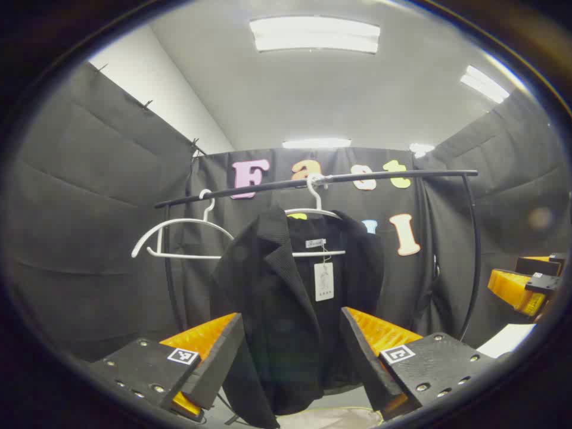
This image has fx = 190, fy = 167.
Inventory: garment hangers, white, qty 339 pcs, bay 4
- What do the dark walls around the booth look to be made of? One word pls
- Fabric
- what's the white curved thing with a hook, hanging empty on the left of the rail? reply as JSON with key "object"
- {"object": "clothes hanger"}
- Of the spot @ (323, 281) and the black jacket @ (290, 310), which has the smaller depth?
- The black jacket
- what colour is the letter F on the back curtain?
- The letter F is pink.
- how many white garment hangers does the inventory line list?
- The inventory lists 339 pcs of white garment hangers.
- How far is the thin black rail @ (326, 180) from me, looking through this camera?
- Approx. 434 millimetres
